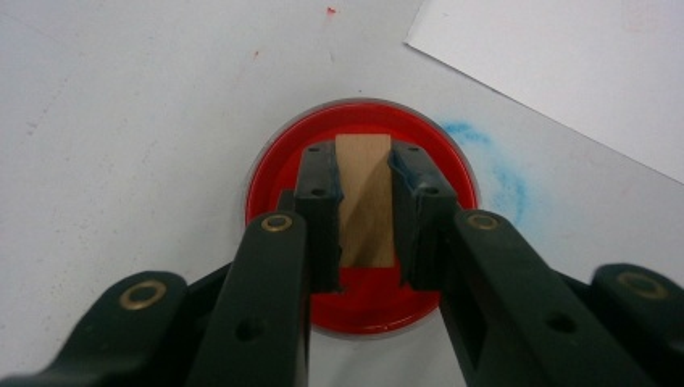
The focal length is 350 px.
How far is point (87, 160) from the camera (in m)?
0.135
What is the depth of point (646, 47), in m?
0.131
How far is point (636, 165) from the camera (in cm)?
12.7
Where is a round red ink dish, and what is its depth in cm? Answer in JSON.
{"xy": [378, 307], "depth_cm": 11.2}
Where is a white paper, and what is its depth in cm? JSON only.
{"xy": [579, 57], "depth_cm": 13.2}
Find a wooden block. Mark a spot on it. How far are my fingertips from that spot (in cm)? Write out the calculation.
Where the fingertips would meet: at (357, 178), depth ≈ 10.8 cm
Wooden block: at (362, 149), depth ≈ 10.1 cm
Ahead = object depth - fingertip depth = 10.1 - 10.8 = -0.7 cm
Right of the fingertips ≈ 0.1 cm
Down from the fingertips ≈ -0.8 cm
Distance = √(ahead² + right² + down²) = √((-0.7)² + 0.1² + (-0.8)²) = 1.1 cm
